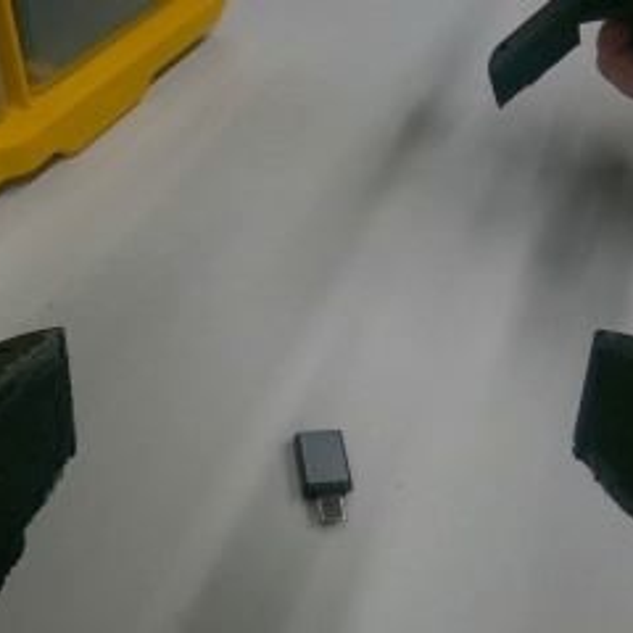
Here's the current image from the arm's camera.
The width across the small black flash drive located at (317, 444) works out to 14 mm.
Judging by eye, the small black flash drive located at (317, 444) is 171 mm from the camera.
The longest measurement of the small black flash drive located at (317, 444) is around 26 mm.
